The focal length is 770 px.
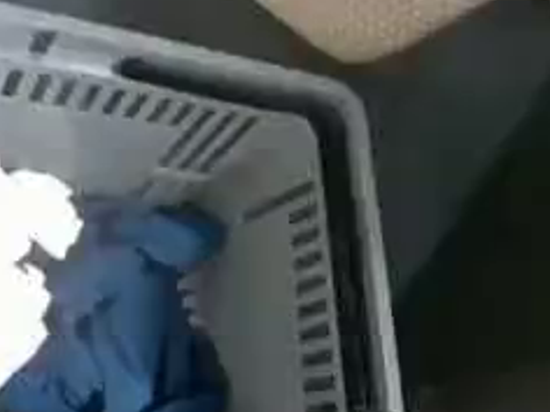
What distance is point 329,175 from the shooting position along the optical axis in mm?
506

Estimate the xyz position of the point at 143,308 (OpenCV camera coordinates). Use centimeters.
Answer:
(-8.8, 6.8, 50.3)

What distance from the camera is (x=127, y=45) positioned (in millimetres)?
440

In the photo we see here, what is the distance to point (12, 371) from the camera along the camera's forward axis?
44.2cm

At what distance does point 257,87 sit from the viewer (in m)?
0.485

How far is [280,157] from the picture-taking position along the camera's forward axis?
0.519 m

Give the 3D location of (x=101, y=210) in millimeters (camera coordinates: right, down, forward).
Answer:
(-124, 3, 536)

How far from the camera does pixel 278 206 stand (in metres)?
0.522

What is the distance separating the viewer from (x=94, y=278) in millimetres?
500

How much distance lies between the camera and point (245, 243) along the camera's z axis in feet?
1.768

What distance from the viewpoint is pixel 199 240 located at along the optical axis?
53.6 centimetres
